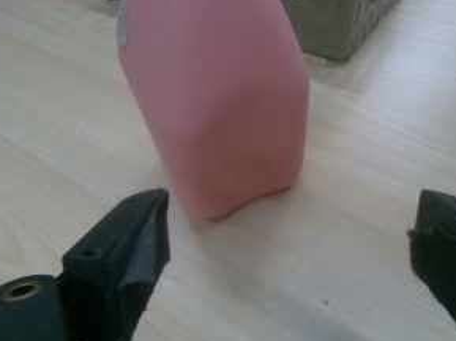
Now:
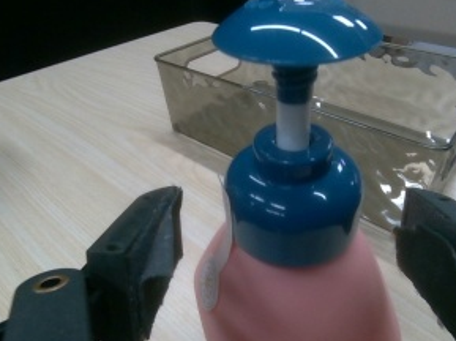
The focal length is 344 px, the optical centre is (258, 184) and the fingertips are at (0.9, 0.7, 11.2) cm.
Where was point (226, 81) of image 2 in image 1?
out of view
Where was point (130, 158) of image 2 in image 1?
[62, 26]
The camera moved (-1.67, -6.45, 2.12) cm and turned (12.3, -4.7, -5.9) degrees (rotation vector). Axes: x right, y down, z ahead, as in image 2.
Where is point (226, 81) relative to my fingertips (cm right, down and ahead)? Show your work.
Same point in image 1: out of view, so can't triangulate
Estimated depth ≈ 26.5 cm
Right of the camera = (x - centre x) × depth / focal length = (226 - 258) × 26.5 / 344 = -2.5 cm
Down from the camera = (y - centre y) × depth / focal length = (81 - 184) × 26.5 / 344 = -7.9 cm
From the fingertips = (right, down, depth) - fingertips = (-2.5, -7.9, 26.5) - (0.9, 0.7, 11.2) = (-3.4, -8.6, 15.3) cm
Between the fingers? no
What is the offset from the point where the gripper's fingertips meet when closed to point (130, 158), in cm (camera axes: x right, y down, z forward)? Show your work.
Same point in image 1: (62, 26)
Lens distortion: small
Corrected for the turn = (62, 26) rotated by (-12.3, 4.7, 5.9) degrees = (122, 97)
Parallax in y = 97 - 158 = -61 px
Pixels from centre = 97 - 184 = -87 px
Depth = (focal length × move down - pixels from centre × move ahead) / parallax = (344 × (-6.45) - (-87) × 2.12) / (-61) = (-2218.8 - (-184.44)) / (-61) = -2034.36 / (-61) = 33.4 cm
Right of the camera = (x - centre x) × depth / focal length = (130 - 258) × 33.4 / 344 = -12.4 cm
Down from the camera = (y - centre y) × depth / focal length = (158 - 184) × 33.4 / 344 = -2.5 cm
From the fingertips = (right, down, depth) - fingertips = (-12.4, -2.5, 33.4) - (0.9, 0.7, 11.2) = (-13.3, -3.2, 22.2) cm
Between the fingers? no
